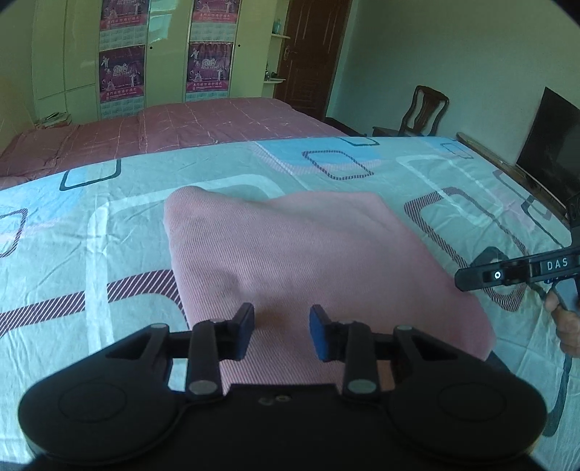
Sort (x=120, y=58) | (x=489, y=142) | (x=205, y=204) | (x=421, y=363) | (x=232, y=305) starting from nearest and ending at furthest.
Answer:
(x=421, y=363) → (x=232, y=305) → (x=205, y=204) → (x=120, y=58) → (x=489, y=142)

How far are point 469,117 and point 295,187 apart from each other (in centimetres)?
237.3

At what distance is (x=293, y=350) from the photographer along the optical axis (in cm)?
15.3

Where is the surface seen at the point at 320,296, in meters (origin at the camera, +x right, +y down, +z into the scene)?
(0.026, 0.036, 0.189)

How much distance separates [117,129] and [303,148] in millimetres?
1293

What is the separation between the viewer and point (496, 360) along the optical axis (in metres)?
0.20

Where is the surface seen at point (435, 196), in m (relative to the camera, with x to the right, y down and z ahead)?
(0.288, -0.094, 0.450)

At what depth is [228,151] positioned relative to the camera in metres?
0.43

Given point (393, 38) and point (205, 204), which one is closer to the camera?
point (205, 204)

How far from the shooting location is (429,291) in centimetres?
21.3

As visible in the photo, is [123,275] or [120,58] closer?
[123,275]

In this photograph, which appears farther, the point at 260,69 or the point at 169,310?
the point at 260,69

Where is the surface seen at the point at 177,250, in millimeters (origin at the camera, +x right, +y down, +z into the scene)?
(-88, 4, 210)

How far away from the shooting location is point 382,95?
2.52m

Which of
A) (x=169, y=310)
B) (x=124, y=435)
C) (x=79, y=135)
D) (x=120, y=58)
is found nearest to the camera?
(x=124, y=435)

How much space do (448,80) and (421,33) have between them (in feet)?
2.02

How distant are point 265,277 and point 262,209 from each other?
0.08m

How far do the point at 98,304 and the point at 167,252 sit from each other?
0.09m

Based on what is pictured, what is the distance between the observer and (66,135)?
3.647 ft

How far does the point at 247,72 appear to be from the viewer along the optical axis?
2065 mm

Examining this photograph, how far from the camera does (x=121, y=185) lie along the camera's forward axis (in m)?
0.32

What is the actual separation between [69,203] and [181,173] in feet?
0.56

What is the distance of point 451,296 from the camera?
0.21 meters
